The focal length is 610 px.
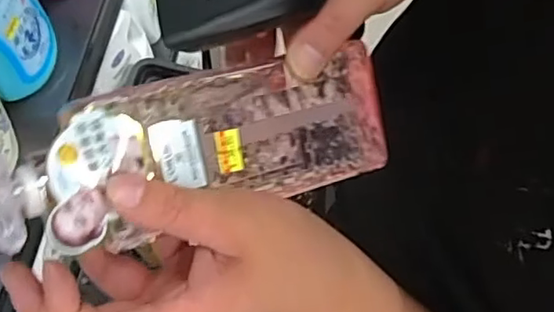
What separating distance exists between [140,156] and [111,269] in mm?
73

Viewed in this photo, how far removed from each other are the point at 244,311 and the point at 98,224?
0.258ft

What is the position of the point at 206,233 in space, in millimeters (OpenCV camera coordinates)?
(-33, 36, 279)

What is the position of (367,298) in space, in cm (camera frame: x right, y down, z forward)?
(4.4, 7.0, 30.1)

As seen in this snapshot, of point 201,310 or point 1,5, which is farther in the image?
point 1,5

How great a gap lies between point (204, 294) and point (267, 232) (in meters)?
0.042

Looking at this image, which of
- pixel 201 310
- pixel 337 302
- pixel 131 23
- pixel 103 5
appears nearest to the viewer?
pixel 201 310

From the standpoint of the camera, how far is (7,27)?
53.5cm

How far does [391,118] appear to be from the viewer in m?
0.367

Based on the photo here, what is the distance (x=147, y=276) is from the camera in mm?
315

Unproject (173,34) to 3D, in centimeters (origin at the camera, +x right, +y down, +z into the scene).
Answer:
(-5.1, -5.9, 29.4)

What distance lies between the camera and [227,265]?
27.8 cm

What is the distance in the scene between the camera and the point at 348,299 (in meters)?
0.297

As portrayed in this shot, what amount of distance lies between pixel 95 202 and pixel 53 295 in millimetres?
46

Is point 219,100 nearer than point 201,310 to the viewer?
No

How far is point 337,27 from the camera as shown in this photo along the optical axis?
31.2 cm

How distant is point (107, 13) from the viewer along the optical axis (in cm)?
69.0

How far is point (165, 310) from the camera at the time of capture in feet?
0.867

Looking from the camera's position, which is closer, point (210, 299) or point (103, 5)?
point (210, 299)

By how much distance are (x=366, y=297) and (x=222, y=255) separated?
0.246ft

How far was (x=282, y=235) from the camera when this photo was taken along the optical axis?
11.35 inches

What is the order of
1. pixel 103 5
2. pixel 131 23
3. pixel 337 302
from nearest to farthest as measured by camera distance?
pixel 337 302 → pixel 103 5 → pixel 131 23
